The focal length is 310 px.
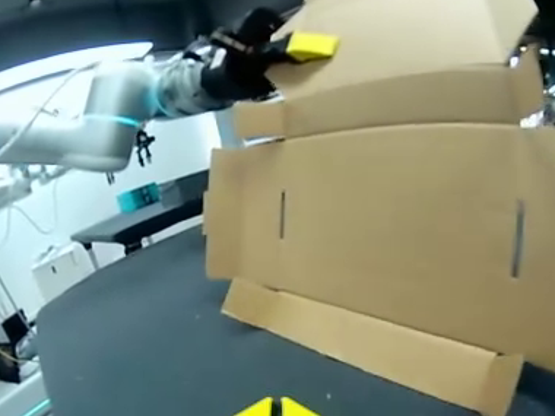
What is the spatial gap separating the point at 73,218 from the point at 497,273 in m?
3.081

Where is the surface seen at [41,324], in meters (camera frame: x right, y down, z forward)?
(-0.419, 0.175, 0.391)

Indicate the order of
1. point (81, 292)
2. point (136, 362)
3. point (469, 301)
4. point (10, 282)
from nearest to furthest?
point (469, 301)
point (136, 362)
point (81, 292)
point (10, 282)

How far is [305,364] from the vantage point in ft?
0.679

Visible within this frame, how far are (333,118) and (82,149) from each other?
1.181 feet

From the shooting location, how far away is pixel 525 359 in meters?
0.121

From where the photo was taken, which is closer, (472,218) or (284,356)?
(472,218)

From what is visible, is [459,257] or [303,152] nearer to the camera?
[459,257]

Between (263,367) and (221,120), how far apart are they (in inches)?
145.97

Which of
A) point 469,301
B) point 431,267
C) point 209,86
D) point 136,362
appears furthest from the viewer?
point 209,86

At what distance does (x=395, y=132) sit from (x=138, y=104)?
0.385 meters

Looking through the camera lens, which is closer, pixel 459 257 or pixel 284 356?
pixel 459 257

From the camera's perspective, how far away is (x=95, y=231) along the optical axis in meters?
1.523

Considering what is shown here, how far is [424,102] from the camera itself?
18.4 centimetres

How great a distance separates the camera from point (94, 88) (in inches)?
15.29

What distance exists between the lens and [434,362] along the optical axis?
161 mm

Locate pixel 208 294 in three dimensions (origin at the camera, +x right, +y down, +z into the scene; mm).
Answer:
(-89, 108, 371)

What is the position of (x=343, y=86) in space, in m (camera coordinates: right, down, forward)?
(0.053, -0.102, 0.234)

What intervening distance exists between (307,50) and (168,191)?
1.337 meters

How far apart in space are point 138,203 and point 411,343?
2198 mm

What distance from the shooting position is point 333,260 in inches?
9.54

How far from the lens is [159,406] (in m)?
0.183

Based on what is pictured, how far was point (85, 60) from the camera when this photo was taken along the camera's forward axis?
2.423m
